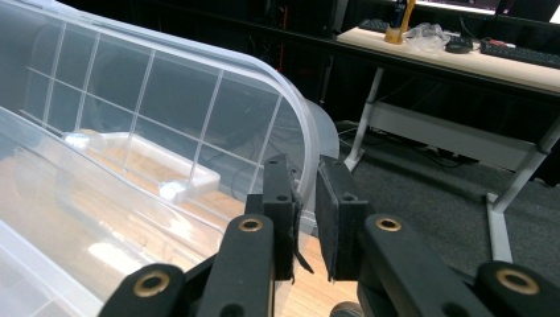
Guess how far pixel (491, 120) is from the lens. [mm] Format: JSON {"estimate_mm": 1556}
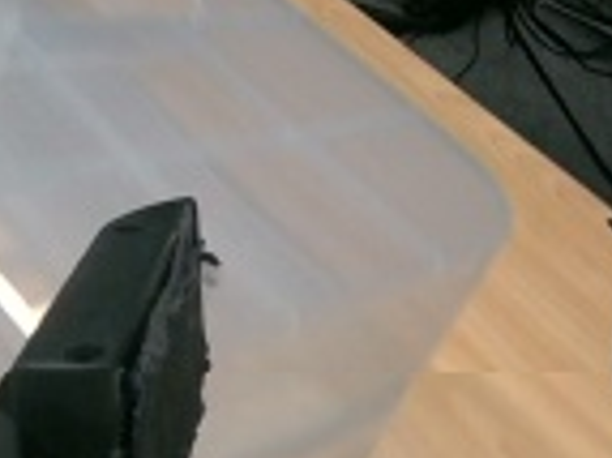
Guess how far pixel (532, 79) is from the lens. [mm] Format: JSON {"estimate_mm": 1769}
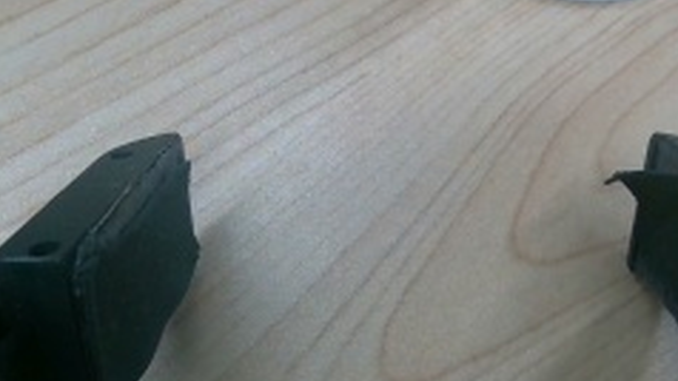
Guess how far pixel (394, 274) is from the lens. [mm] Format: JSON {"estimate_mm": 102}
